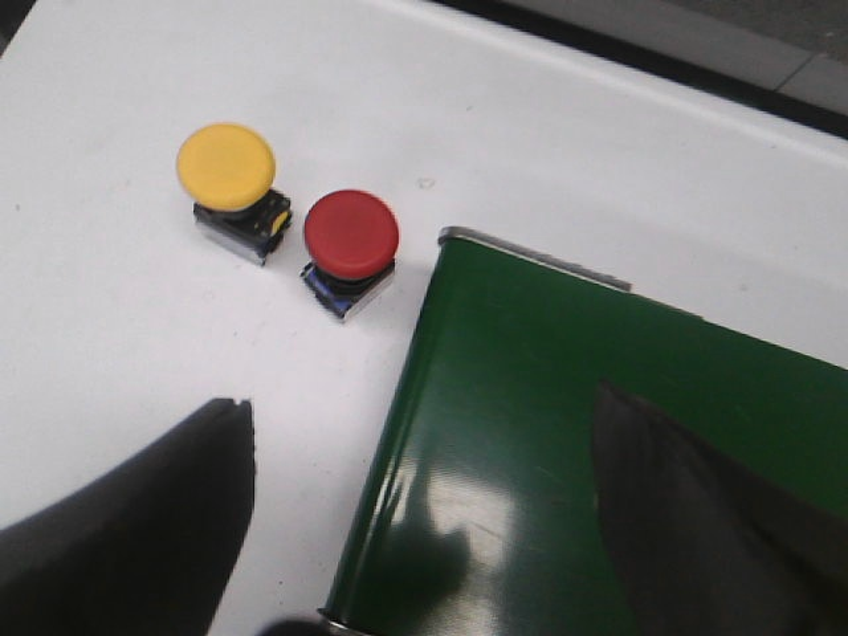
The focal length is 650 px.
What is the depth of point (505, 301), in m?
0.265
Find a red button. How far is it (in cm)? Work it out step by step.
Pixel: (351, 235)
Opposite edges: (305, 234), (398, 234)
Size in the image = 398 - 305 = 93 px
Physical size ~ 3.7 cm
Depth = focal length * physical size / size in the image = 650 * 3.7 / 93 = 25.9 cm
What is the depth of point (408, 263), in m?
0.336
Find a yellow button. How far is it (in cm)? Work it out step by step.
Pixel: (225, 162)
Opposite edges: (193, 134), (257, 198)
Size in the image = sqrt((257 - 193)**2 + (198 - 134)**2) = 91 px
Physical size ~ 3.7 cm
Depth = focal length * physical size / size in the image = 650 * 3.7 / 91 = 26.4 cm
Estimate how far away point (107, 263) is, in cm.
31.8
